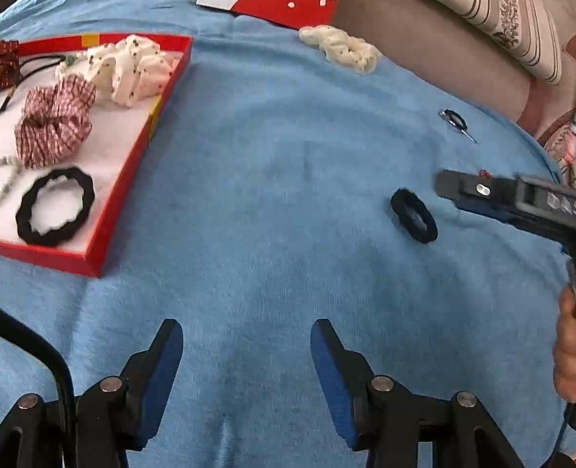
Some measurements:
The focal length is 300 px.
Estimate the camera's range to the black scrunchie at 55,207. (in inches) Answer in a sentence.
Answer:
The camera's distance to the black scrunchie at 55,207 comes out to 5.8in.
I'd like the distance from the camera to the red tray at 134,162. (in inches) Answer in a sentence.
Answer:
Along the camera's viewing axis, the red tray at 134,162 is 6.7in out.
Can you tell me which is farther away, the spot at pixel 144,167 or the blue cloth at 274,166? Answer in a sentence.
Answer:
Between the spot at pixel 144,167 and the blue cloth at 274,166, the greater distance from the camera belongs to the blue cloth at 274,166.
